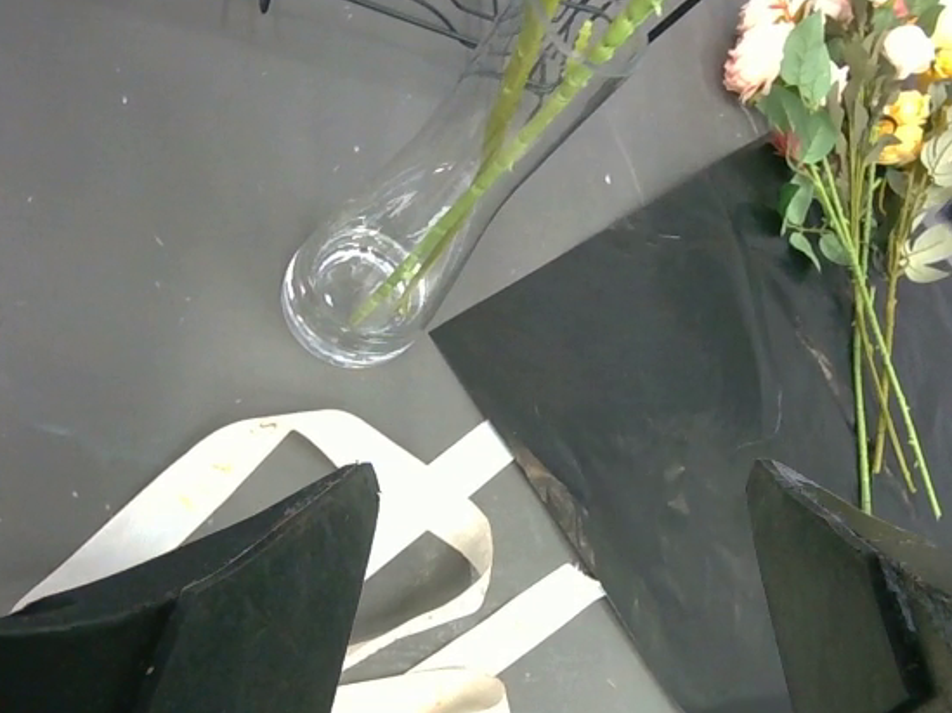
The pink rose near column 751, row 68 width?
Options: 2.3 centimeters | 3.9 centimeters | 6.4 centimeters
3.9 centimeters
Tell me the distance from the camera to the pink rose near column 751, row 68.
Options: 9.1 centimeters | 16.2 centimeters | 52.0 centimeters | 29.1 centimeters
52.0 centimeters
